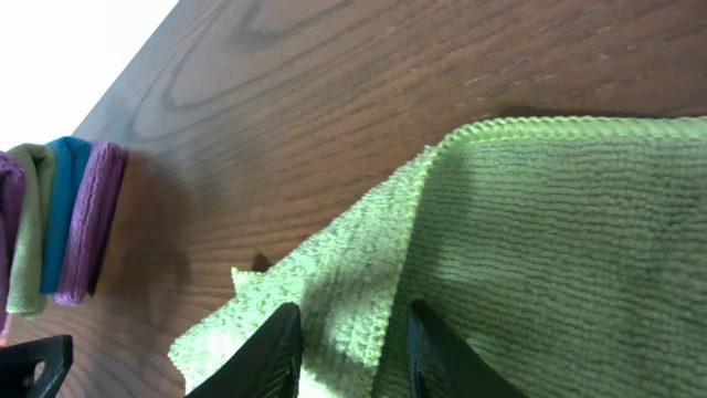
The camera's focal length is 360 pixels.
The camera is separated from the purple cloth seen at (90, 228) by 308mm.
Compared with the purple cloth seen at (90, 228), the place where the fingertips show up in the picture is lower.
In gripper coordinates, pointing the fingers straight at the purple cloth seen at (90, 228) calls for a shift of 227mm left and 81mm down.
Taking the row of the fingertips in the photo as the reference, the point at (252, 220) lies above it.
